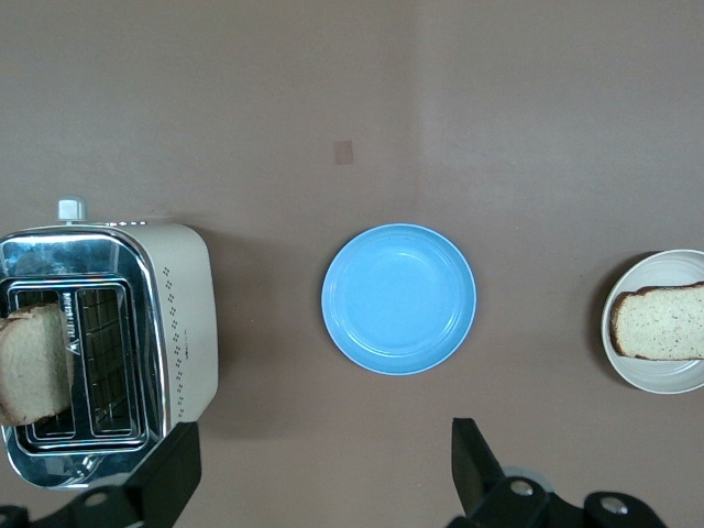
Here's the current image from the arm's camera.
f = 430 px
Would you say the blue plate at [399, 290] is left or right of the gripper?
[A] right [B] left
A
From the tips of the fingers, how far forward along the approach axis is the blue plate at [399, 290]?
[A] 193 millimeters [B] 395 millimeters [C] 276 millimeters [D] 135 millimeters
B
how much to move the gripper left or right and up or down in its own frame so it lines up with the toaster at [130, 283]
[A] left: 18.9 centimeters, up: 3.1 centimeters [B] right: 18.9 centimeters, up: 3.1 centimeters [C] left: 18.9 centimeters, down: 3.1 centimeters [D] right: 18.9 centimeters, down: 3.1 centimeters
A
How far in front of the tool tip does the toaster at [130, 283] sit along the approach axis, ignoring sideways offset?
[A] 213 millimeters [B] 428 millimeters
A
